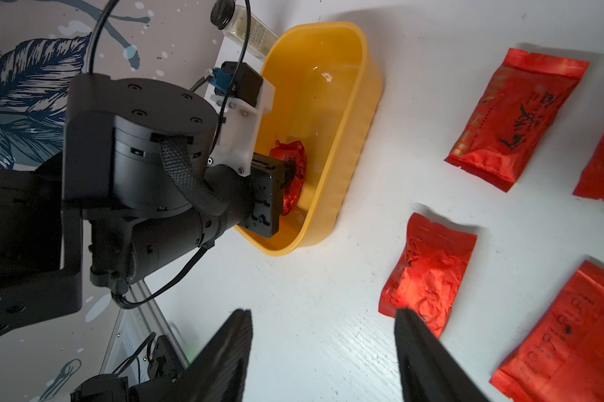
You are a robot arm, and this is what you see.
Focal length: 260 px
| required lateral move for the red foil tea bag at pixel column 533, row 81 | right |
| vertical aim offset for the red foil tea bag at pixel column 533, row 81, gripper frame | 6 centimetres up |
